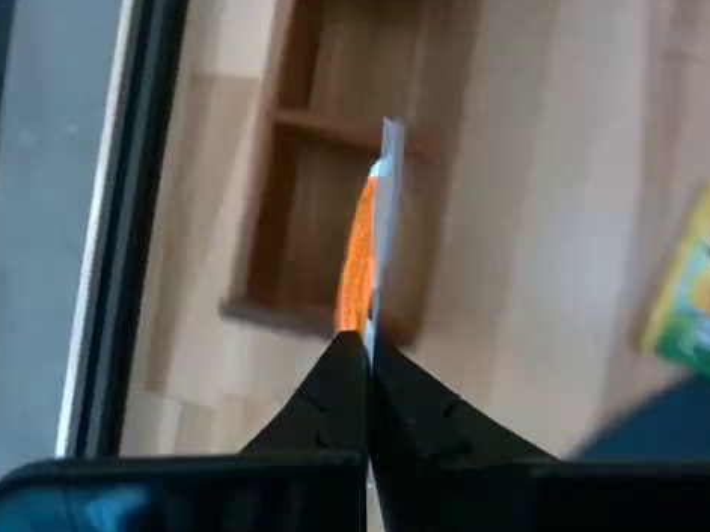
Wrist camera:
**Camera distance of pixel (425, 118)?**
23.3 cm

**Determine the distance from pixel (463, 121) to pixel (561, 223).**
6.4 cm

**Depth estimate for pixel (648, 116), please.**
21.5 cm

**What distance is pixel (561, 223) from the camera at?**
22.1 cm

